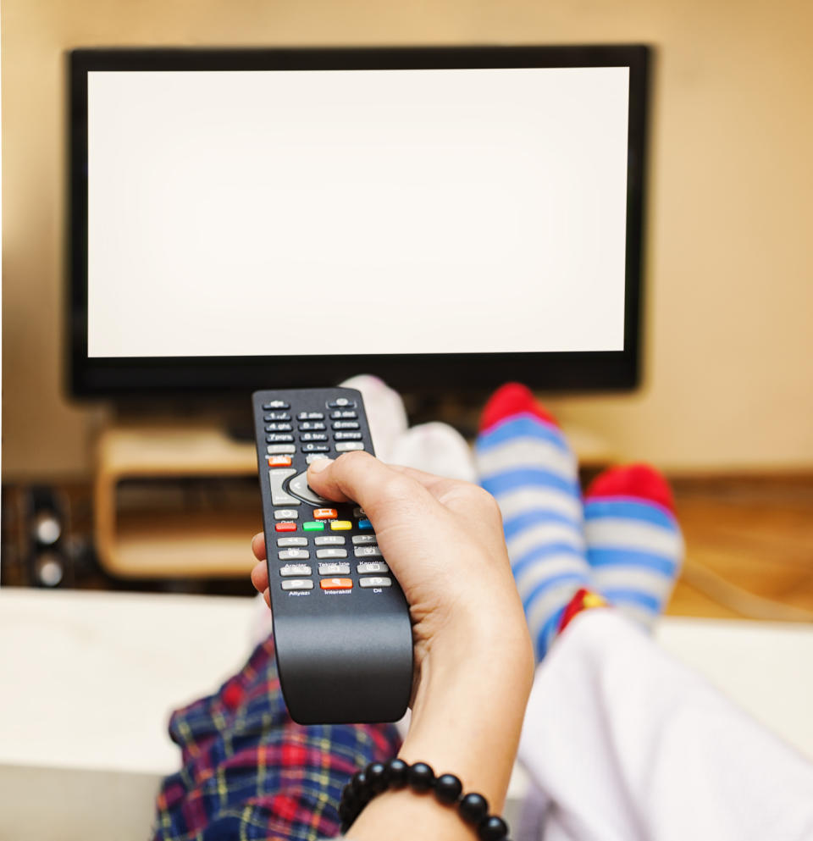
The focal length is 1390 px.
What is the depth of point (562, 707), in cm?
93.0
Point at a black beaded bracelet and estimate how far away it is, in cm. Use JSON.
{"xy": [420, 786], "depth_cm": 57.1}
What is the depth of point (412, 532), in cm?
60.2
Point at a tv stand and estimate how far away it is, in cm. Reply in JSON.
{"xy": [216, 482], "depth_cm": 266.1}
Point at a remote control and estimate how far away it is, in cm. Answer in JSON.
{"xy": [326, 568], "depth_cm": 58.2}
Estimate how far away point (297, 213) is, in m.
0.564
